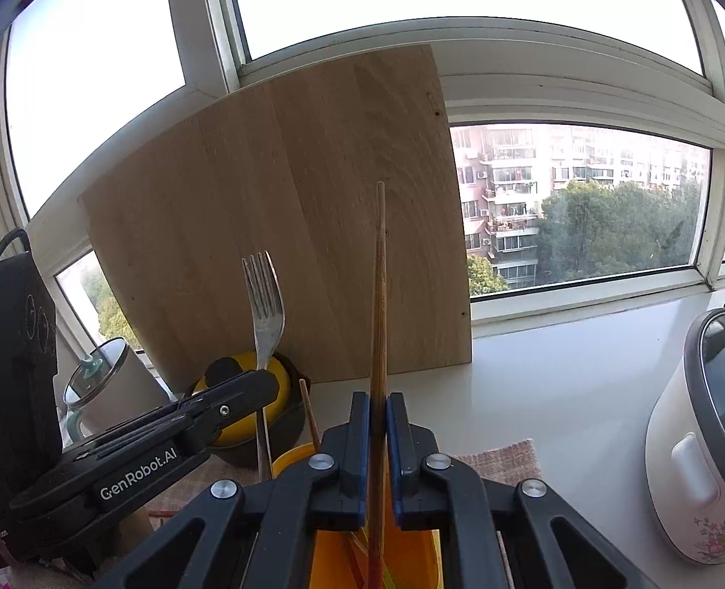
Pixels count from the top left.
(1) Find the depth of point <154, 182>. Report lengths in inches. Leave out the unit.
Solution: 12.7
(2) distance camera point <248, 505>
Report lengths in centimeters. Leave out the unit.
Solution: 6.3
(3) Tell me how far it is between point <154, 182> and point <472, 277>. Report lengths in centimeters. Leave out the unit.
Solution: 49.1
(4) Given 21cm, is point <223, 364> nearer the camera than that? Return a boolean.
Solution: false
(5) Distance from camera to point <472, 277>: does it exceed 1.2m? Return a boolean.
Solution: false
